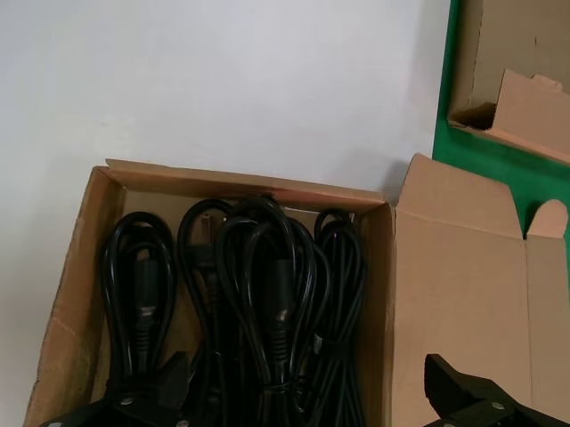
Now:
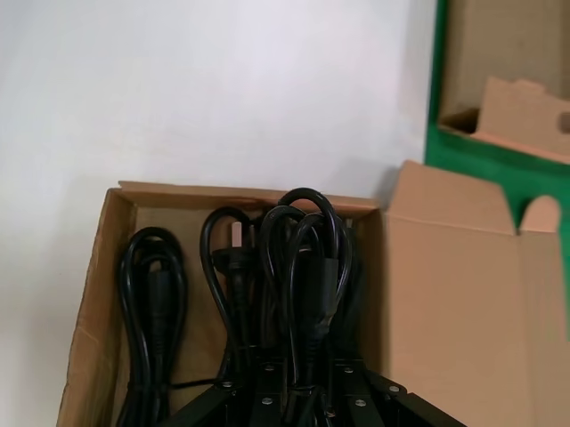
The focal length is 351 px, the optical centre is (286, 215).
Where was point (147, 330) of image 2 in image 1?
[130, 323]
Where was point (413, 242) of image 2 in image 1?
[420, 241]
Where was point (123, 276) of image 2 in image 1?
[106, 265]
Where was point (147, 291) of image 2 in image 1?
[132, 281]
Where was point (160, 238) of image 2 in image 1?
[150, 225]
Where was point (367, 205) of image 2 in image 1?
[374, 198]
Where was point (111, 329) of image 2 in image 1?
[91, 321]
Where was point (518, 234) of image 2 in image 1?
[525, 238]
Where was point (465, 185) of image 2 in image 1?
[474, 184]
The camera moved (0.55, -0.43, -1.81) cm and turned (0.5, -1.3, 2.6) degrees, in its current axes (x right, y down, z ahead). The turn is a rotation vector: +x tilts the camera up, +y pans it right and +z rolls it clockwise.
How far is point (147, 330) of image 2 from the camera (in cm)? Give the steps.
In image 1: (130, 323)
Lens distortion: small
With the camera's turn undone = (130, 323) rotated by (-0.5, 1.3, -2.6) degrees = (144, 332)
Shift in x = 144 - 147 = -3 px, too small to triangulate
Estimated depth ≈ 23.2 cm
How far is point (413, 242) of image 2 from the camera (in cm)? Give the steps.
In image 1: (420, 241)
Lens distortion: small
With the camera's turn undone = (420, 241) rotated by (-0.5, 1.3, -2.6) degrees = (430, 238)
Shift in x = 430 - 413 = 17 px
Pixels from centre = 430 - 286 = 144 px
Depth = (focal length * move right - pixels from centre * move ahead) / shift = (351 * 0.55 - 144 * (-1.81)) / 17 = (193.05 - (-260.64)) / 17 = 453.69 / 17 = 26.7 cm
